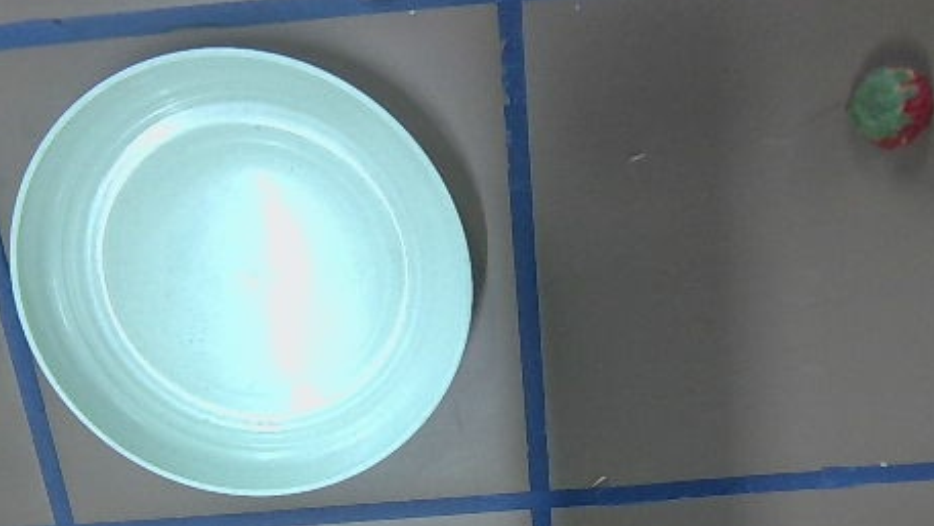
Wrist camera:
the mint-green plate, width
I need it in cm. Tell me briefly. Roughly 19.6 centimeters.
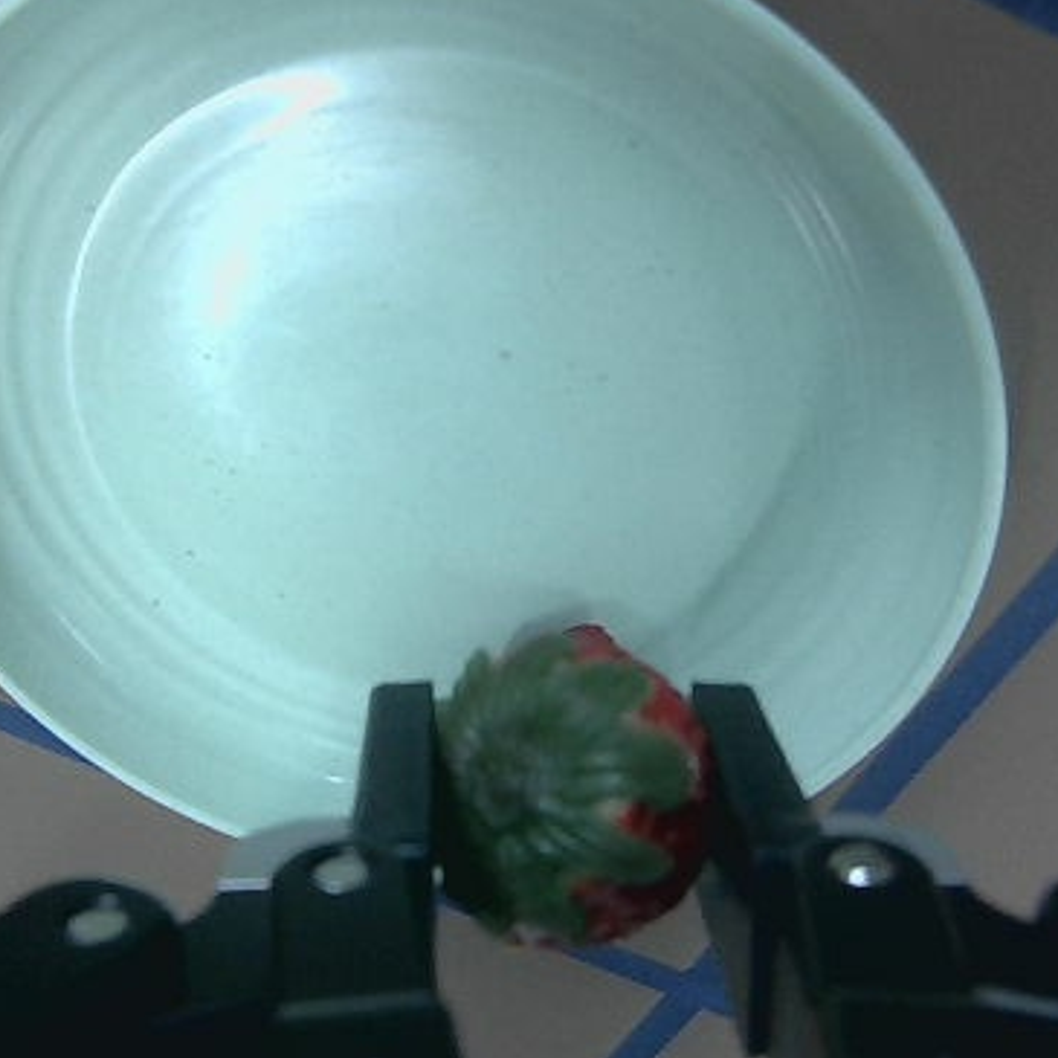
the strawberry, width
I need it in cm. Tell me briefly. Roughly 2.5 centimeters.
